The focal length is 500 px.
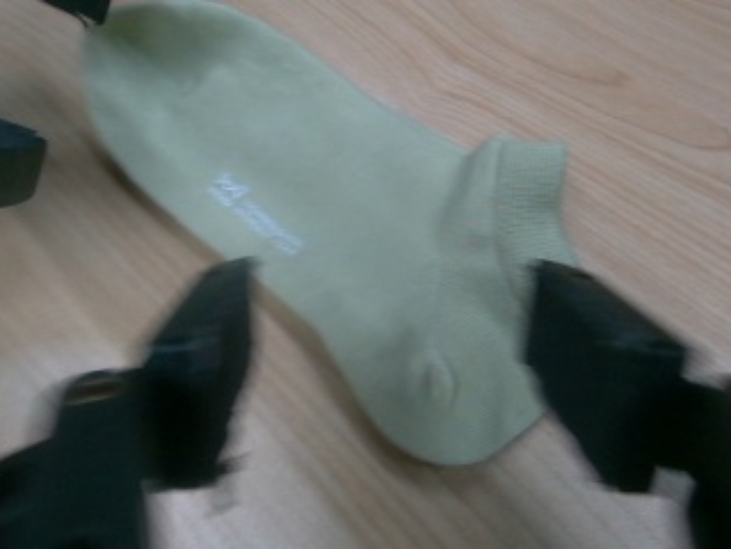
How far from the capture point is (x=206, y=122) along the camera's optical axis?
6.95 inches

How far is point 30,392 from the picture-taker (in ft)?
0.49

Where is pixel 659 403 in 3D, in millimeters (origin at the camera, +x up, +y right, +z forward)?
(-17, 39, 68)

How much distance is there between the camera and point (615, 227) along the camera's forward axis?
0.16 m

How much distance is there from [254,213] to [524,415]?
10.2cm

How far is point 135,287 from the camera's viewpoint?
161 millimetres

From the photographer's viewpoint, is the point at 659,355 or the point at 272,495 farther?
the point at 272,495

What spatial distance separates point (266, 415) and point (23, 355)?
0.08 m

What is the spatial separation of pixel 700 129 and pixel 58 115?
0.24 m

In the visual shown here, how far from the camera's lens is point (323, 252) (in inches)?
5.86

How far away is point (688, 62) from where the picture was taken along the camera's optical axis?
0.19 meters

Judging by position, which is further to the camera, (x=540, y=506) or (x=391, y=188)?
(x=391, y=188)

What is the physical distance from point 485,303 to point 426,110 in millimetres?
83

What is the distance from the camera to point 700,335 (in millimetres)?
148

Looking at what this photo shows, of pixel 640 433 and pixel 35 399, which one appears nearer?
pixel 640 433

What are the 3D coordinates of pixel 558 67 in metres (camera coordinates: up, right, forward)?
(0.078, 0.072, 0.190)

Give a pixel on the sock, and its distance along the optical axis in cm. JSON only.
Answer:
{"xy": [316, 195], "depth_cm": 16.3}

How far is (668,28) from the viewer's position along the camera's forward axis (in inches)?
7.66
